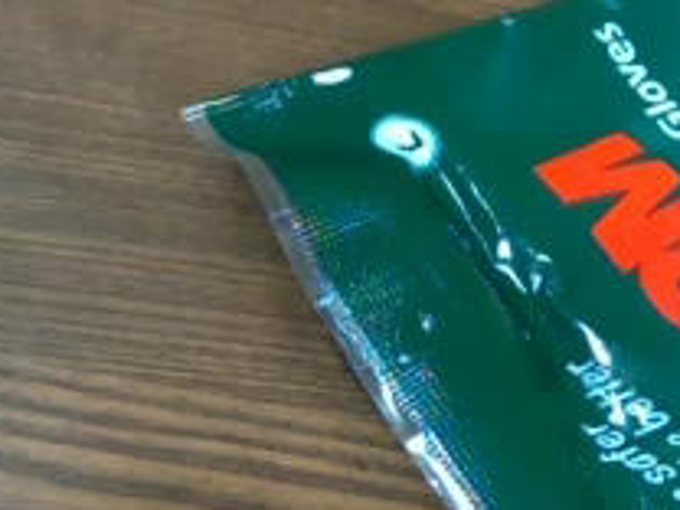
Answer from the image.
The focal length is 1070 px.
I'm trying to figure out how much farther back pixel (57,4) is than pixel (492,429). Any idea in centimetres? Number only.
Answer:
5.5
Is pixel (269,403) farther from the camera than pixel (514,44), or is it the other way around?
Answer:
pixel (514,44)
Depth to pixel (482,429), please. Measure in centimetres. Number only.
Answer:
19.3
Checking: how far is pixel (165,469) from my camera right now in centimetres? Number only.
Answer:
19.4
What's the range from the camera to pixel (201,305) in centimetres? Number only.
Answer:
21.3
